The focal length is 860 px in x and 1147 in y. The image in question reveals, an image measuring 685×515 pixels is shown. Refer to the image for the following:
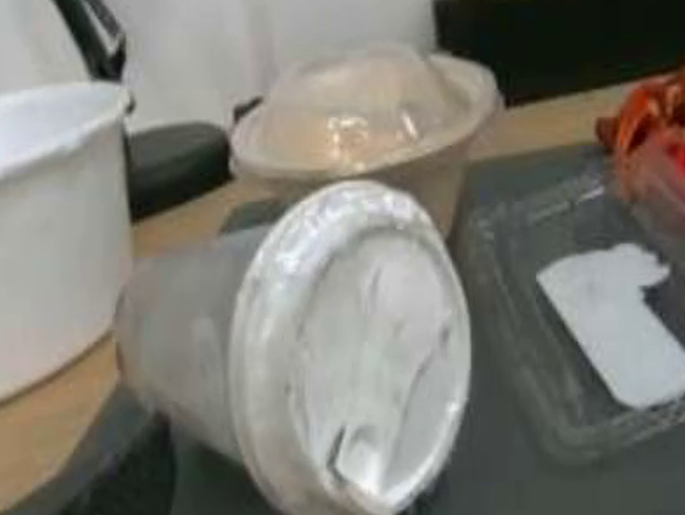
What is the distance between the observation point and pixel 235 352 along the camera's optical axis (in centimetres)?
25.9

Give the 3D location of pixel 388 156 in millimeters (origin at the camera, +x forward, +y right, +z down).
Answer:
(400, 22, -35)

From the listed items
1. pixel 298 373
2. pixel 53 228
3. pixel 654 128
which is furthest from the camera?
pixel 654 128

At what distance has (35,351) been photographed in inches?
17.80

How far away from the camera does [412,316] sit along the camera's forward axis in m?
0.274

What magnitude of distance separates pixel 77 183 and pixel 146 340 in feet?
0.468

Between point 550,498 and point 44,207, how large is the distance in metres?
0.279

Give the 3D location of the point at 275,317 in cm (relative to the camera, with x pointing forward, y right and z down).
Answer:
(25.4, -1.9, 1.4)

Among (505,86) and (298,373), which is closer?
(298,373)

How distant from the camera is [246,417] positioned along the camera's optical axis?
10.00 inches

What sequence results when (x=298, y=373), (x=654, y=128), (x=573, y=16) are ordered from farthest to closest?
(x=573, y=16) > (x=654, y=128) > (x=298, y=373)

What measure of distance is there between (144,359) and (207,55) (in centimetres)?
55.3

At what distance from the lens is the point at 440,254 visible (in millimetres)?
281

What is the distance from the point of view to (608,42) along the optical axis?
0.707 m

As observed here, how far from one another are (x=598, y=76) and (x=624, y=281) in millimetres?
365

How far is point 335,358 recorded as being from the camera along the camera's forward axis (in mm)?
261

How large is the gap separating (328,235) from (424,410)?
55 mm

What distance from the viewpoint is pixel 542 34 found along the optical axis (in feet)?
2.318

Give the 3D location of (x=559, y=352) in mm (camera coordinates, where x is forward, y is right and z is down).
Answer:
(349, 91, 30)

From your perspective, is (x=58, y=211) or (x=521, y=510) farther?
(x=58, y=211)

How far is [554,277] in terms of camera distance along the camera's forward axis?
406 mm

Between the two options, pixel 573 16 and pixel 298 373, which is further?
pixel 573 16

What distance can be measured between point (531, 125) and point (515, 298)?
289 millimetres
